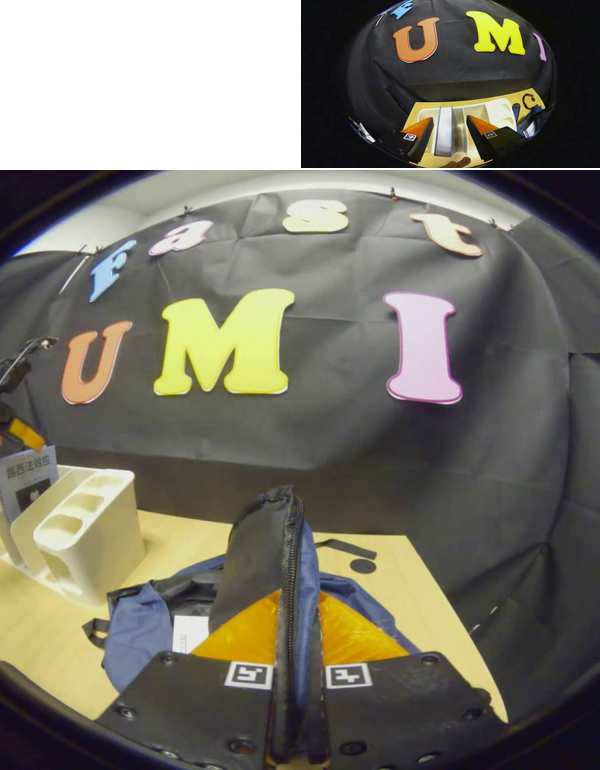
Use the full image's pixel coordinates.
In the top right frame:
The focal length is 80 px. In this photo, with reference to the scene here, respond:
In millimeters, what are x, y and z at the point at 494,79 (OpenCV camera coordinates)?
(244, -36, 358)

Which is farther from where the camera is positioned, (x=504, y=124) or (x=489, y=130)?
(x=504, y=124)

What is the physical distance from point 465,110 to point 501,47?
1.291ft

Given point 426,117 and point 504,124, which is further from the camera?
point 426,117

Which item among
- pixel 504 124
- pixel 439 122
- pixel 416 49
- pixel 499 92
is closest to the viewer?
pixel 439 122

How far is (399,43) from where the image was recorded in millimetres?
265

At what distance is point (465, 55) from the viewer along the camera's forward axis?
0.317 meters

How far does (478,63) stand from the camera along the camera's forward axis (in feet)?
1.095

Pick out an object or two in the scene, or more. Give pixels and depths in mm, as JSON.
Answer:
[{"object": "white book", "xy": [444, 131], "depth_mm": 120}, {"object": "cream bookshelf", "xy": [499, 112], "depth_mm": 195}]

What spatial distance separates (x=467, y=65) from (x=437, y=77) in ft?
0.550

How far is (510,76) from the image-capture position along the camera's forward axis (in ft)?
1.116

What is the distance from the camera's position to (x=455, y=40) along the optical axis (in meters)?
0.276

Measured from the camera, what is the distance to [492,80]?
361 millimetres

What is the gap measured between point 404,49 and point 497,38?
0.493m

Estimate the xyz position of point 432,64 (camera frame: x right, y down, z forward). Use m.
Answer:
(-0.085, -0.115, 0.350)

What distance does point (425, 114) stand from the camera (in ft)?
0.813

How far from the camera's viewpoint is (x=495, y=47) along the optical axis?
279 millimetres

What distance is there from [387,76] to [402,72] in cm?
17.1
